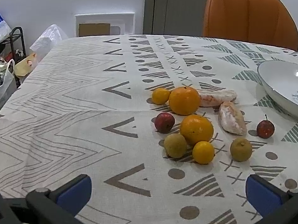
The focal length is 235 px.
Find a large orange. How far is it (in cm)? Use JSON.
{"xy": [196, 129], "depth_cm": 26.3}
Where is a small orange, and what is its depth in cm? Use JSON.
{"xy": [161, 96], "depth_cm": 33.3}
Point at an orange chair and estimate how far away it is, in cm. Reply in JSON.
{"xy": [249, 18], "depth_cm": 88.6}
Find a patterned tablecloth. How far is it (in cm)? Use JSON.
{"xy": [71, 112], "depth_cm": 30.3}
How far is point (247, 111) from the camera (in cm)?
35.2
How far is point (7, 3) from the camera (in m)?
1.345
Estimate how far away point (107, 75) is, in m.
0.391
